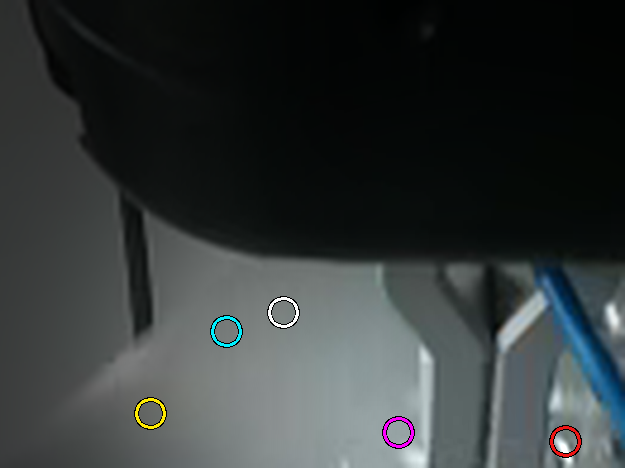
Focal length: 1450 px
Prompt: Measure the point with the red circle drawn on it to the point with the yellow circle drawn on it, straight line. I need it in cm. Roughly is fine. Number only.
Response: 7

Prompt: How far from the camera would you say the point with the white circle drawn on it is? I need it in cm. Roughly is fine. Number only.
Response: 25

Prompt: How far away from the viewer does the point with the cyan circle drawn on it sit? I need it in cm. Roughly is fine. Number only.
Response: 25

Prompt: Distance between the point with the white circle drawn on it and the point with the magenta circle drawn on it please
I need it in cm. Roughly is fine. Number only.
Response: 3

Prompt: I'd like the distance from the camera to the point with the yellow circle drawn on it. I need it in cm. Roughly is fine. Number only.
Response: 24

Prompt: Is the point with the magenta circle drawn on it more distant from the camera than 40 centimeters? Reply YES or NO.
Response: NO

